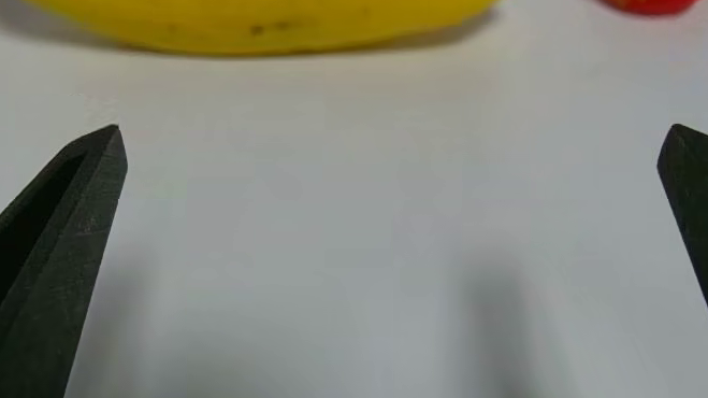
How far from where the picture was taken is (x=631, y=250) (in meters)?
0.207

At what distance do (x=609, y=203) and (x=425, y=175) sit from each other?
2.23 inches

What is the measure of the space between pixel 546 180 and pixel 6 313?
0.174 meters

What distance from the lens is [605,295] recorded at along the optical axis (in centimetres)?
19.7

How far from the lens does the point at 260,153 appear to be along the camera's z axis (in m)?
0.228

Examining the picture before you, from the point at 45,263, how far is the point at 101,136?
0.112 feet

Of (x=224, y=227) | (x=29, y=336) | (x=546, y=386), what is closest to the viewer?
(x=29, y=336)

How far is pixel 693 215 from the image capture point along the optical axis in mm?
116

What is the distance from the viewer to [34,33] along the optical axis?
26.6 centimetres

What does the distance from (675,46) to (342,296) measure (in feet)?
0.537

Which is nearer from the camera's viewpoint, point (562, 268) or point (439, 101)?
point (562, 268)

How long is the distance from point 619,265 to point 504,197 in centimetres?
3.9

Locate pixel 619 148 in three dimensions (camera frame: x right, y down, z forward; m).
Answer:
(0.087, -0.017, 0.232)

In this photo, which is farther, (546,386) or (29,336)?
(546,386)

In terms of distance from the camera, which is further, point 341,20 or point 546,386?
point 341,20

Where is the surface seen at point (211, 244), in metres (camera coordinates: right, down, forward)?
(-0.042, 0.013, 0.205)

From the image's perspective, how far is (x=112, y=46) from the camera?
0.262 meters

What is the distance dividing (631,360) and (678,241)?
4.6 cm

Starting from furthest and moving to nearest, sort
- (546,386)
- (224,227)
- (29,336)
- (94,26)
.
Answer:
(94,26), (224,227), (546,386), (29,336)

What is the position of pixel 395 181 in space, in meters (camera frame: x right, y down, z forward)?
(0.013, -0.006, 0.222)

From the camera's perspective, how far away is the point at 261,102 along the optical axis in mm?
243

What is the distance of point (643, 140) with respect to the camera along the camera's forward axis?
0.234m

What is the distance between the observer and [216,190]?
8.57 inches
